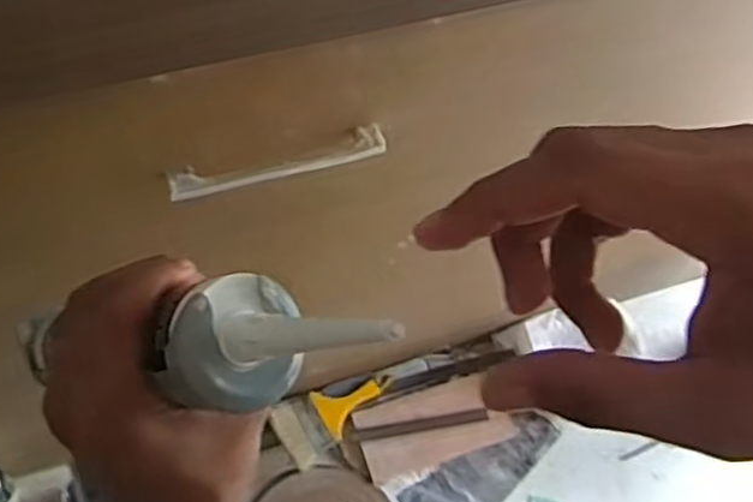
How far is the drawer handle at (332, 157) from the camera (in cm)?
65.3
